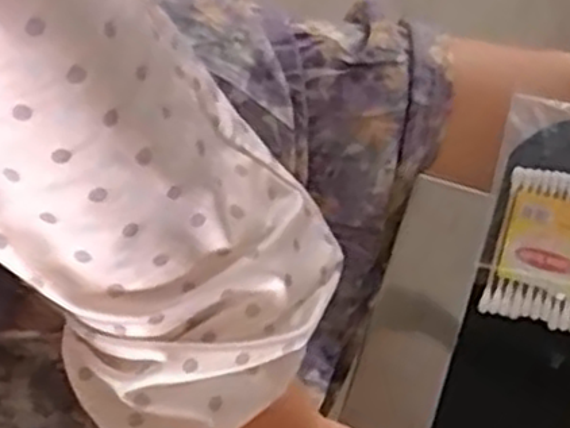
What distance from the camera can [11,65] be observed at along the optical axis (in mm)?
226

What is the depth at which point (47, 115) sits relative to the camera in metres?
0.237

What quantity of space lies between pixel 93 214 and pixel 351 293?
0.188 metres

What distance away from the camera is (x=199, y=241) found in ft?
0.935

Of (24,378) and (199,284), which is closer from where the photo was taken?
(199,284)

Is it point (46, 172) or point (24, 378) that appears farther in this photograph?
point (24, 378)

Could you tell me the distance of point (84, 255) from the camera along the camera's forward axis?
0.268 m

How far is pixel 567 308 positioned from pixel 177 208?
0.203 m

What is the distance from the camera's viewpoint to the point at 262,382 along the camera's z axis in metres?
0.301

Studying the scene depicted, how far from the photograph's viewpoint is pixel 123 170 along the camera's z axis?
0.836 ft

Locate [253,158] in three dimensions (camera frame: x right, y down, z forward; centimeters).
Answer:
(-1.1, -2.0, 31.6)

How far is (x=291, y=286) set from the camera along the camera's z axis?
0.986 feet

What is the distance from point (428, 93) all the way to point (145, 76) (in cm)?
21.1

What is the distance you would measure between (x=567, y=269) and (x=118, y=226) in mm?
220

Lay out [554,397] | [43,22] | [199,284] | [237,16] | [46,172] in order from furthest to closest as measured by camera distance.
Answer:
[237,16] > [554,397] > [199,284] > [46,172] > [43,22]

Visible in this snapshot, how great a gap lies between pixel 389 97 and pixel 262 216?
146mm

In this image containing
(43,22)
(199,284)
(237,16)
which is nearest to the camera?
(43,22)

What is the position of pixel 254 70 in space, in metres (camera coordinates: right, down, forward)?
(-0.014, -0.066, 0.414)

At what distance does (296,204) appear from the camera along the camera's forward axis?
0.321 m

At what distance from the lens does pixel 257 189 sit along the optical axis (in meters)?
0.312

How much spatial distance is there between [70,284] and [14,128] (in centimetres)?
5.5

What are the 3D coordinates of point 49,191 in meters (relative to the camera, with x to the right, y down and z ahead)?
(-0.064, -0.006, 0.253)

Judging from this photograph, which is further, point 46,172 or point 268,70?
point 268,70
